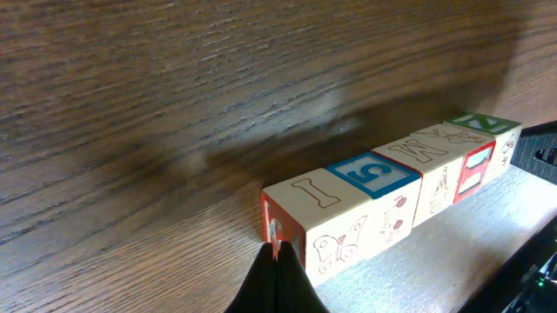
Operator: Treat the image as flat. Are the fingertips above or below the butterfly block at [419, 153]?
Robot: In the image, the fingertips are below the butterfly block at [419, 153].
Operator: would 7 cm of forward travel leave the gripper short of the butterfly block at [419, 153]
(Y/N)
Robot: N
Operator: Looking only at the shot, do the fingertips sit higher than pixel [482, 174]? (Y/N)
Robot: N.
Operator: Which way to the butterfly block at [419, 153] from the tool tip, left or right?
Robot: Right, judging by the image.
